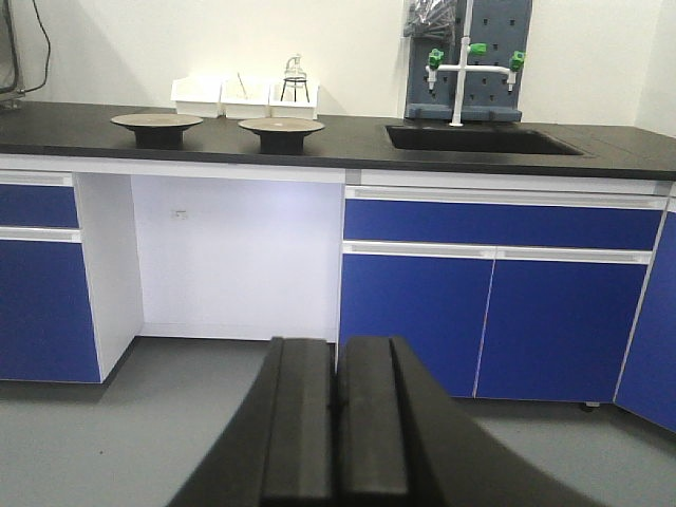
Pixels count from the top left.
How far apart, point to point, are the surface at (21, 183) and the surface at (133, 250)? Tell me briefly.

Roughly 1.5 feet.

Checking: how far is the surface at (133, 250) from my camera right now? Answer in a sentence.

I'd say 5.6 feet.

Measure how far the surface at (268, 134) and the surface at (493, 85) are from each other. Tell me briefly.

Best guess: 3.2 feet.

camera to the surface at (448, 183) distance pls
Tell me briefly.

4.2 feet from the camera.

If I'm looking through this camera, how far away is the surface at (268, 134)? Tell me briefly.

Looks like 4.2 feet.

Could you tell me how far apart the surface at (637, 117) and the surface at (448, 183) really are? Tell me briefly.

Around 3.7 feet, point to point.

